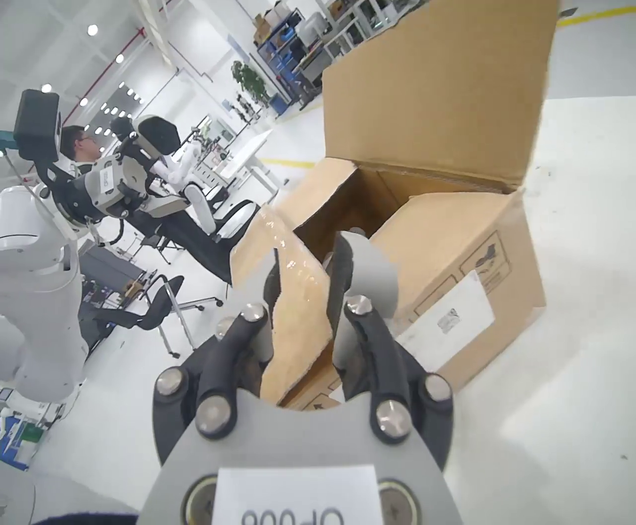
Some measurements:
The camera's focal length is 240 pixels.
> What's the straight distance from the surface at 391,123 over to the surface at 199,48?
839.7cm
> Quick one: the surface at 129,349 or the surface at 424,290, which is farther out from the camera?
The surface at 129,349
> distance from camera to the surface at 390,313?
9.4cm
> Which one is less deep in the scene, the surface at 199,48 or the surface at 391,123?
The surface at 391,123
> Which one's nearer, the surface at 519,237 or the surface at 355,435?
The surface at 355,435
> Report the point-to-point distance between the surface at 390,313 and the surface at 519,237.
12.8cm
